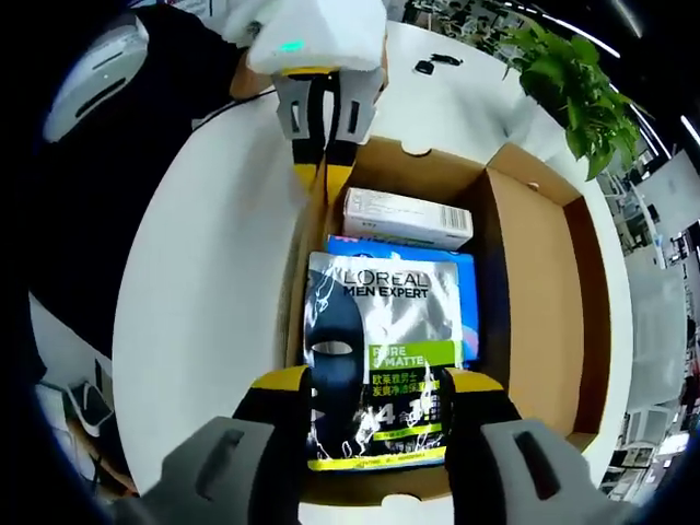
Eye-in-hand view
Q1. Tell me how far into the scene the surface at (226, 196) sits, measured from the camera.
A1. about 242 mm

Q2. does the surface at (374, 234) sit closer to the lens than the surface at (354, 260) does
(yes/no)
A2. no

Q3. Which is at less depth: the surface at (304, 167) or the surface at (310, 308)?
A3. the surface at (310, 308)

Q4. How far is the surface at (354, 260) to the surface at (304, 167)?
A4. about 93 mm

